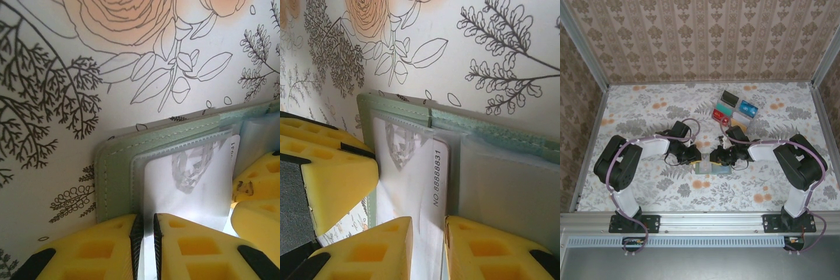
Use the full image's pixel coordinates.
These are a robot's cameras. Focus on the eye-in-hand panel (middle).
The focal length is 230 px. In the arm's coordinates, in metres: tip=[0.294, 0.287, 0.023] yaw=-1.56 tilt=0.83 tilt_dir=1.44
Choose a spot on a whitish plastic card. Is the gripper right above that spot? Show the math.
Whitish plastic card: at (413, 169)
Where the gripper would land: (434, 223)
Error right in the image ~ -0.013 m
Error up in the image ~ 0.020 m
Image right, in the arm's axes = (cos(yaw), sin(yaw)) = (cos(-1.56), sin(-1.56)) = (0.011, -1.000)
Image up, in the arm's axes = (-sin(yaw), cos(yaw)) = (1.000, 0.011)
Move = error right * image right + error up * image up = -0.013 * (0.011, -1.000) + 0.020 * (1.000, 0.011) = (0.020, 0.013) m
Target = tip + move = (0.294, 0.287) + (0.020, 0.013) = (0.314, 0.300) m
Length of the move = sqrt(0.020**2 + 0.013**2) = 0.024 m
Lined up (within 0.02 m)? 0.024 >= 0.02, so no
